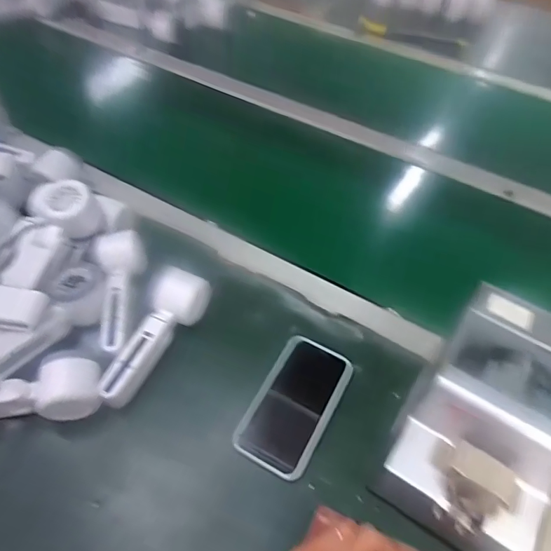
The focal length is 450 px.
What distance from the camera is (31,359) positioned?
454 mm

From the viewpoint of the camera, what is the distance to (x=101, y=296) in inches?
19.45

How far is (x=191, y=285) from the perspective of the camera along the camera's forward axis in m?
0.51

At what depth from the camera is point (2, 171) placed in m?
0.57

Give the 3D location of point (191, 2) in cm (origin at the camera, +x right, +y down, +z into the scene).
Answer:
(-17.5, -57.0, 94.9)

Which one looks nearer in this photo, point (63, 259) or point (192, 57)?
point (63, 259)

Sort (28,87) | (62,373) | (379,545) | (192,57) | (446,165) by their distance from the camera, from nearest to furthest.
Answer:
(379,545), (62,373), (28,87), (446,165), (192,57)

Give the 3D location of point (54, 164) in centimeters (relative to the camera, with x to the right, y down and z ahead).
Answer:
(-29.5, -14.8, 60.5)

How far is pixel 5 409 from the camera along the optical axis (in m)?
0.44

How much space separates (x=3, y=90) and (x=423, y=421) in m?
0.75

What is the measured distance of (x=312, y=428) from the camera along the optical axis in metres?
0.46

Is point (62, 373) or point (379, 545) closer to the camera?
point (379, 545)

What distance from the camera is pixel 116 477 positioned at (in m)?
0.42

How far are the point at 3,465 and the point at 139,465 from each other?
0.12 meters

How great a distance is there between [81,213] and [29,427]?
0.23m

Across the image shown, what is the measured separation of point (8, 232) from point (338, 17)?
1.06m

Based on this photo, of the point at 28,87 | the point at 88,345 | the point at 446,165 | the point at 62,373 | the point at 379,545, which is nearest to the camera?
the point at 379,545

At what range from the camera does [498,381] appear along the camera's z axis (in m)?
0.39

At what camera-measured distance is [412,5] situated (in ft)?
3.44

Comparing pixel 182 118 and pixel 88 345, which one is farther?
pixel 182 118

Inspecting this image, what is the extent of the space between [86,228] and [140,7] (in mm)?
675

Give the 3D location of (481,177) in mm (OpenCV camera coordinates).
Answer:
(385, -184, 847)

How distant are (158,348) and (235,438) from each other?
0.12 metres
